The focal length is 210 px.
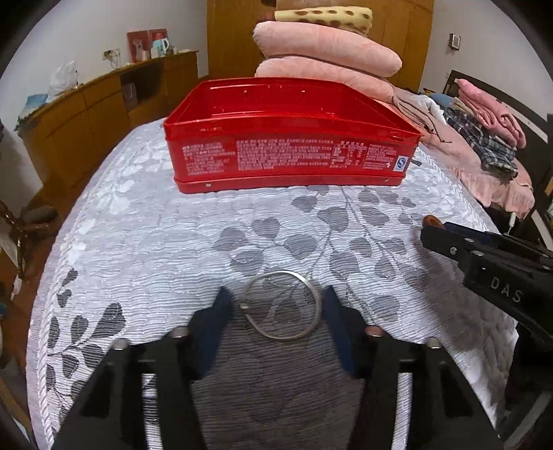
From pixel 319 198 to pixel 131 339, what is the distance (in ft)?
0.594

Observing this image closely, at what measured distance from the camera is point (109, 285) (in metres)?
0.116

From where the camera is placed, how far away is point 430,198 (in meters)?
0.202

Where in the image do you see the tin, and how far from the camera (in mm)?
(290,158), 168 mm

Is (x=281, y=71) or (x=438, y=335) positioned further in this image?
(x=281, y=71)

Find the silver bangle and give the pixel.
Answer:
[282,305]

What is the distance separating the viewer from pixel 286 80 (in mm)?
287

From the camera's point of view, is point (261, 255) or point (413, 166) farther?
point (413, 166)

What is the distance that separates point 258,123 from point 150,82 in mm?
2284

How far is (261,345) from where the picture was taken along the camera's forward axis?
0.343ft

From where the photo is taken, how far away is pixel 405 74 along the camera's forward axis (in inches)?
80.44

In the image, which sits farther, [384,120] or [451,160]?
[451,160]

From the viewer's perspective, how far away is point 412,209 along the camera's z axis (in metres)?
0.185

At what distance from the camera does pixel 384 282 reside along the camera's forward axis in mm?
133

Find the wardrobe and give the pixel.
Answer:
[411, 31]

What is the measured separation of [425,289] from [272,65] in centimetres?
95.9

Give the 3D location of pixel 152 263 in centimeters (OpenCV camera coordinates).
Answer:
(-8.9, 2.0, 13.2)

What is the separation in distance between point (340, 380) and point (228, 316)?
2.81 inches

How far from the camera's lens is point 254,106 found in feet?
1.036

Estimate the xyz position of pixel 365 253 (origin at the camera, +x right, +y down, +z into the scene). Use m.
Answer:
(0.066, 0.013, 0.148)
